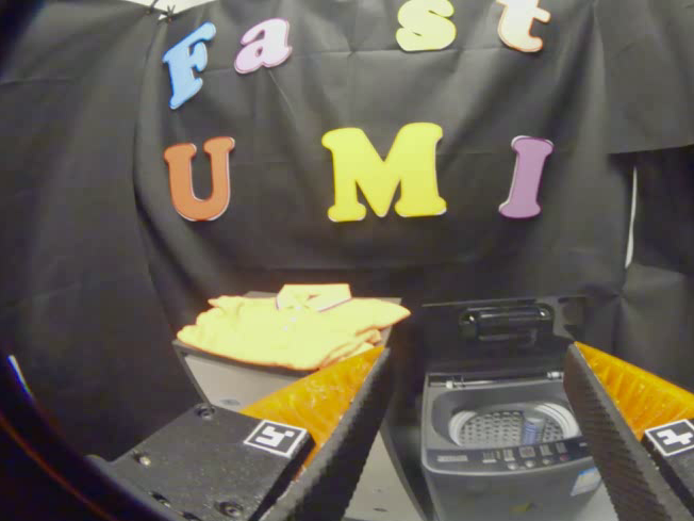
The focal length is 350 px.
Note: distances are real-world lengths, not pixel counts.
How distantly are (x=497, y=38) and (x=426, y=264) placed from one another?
0.876 metres

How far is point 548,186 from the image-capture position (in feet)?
3.075

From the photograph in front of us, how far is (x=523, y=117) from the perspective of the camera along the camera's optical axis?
869mm

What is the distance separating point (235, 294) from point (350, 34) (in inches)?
42.16

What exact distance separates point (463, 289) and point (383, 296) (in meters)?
0.265

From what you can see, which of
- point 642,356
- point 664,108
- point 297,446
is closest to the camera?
point 297,446

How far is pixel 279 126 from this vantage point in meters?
1.029

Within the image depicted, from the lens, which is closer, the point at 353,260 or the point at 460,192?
the point at 460,192

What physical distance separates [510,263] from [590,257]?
272 millimetres

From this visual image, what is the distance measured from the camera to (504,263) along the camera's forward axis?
1050 millimetres

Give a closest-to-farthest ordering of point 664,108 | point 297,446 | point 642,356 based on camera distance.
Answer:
point 297,446 < point 664,108 < point 642,356

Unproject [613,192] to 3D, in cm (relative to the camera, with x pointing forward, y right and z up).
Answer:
(83.1, 81.4, 24.0)

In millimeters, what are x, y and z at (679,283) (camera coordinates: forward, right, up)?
(643, 900, -109)

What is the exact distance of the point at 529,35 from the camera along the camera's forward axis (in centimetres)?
78.2

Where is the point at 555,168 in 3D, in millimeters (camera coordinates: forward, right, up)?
(907, 633, 330)

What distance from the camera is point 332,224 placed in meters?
1.079

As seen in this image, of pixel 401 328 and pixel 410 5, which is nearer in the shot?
pixel 401 328

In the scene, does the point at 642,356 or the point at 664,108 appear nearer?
the point at 664,108

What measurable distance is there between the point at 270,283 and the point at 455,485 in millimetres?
902

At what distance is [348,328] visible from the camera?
60.2 cm

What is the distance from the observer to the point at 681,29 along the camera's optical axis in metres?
0.317

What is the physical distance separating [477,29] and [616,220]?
861 millimetres

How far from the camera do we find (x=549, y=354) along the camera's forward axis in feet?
2.383
